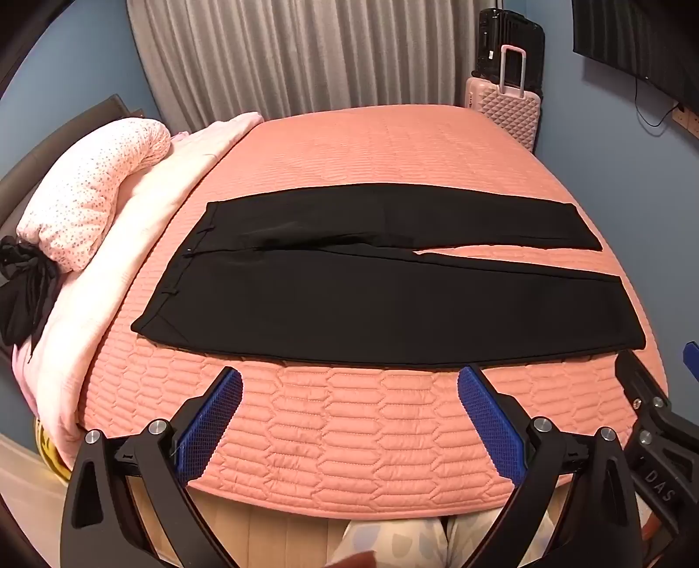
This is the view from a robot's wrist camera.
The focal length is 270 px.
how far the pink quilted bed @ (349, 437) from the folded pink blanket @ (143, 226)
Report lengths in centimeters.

About 78.6 cm, straight-line.

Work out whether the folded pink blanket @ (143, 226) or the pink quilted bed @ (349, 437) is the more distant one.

That's the folded pink blanket.

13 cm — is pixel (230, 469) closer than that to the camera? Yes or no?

No

